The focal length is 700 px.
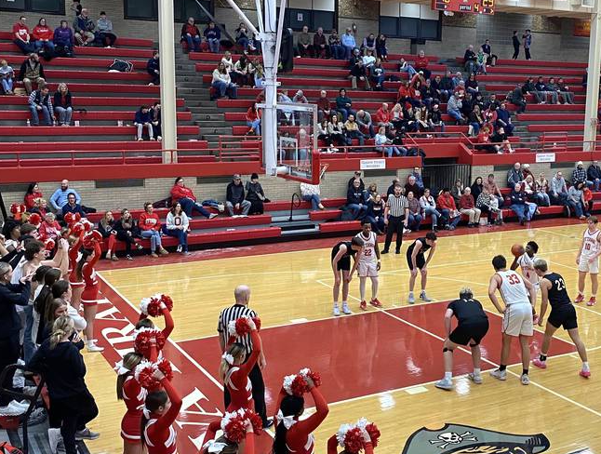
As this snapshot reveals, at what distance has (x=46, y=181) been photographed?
18.0 meters

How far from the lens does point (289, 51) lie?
11268mm

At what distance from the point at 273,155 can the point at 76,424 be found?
5.85m

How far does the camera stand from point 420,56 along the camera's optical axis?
1163 inches

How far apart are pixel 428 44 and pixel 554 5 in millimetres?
7870

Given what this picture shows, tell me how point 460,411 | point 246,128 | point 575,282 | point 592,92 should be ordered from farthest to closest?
1. point 592,92
2. point 246,128
3. point 575,282
4. point 460,411

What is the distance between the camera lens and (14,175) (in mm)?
17477

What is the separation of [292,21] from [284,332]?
21.1m

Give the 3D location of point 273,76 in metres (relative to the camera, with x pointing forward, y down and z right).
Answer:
(11.20, -2.42, -0.43)

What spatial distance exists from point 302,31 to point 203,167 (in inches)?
411

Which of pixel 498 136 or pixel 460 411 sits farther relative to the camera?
pixel 498 136

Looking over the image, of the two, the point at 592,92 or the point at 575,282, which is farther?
the point at 592,92

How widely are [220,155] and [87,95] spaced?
5.43 meters

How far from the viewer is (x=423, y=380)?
9.72m

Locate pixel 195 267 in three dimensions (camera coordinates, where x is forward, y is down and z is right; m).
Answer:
(16.38, 0.94, -2.44)

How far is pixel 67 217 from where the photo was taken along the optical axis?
11671mm

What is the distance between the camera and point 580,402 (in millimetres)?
8956

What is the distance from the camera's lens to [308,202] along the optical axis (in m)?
21.6

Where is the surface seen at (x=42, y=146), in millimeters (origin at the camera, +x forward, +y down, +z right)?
(19310, -2210, -7073)

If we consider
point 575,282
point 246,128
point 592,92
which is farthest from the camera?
point 592,92

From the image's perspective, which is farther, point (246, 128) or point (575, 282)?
point (246, 128)

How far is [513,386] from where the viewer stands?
31.2 ft

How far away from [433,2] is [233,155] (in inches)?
329
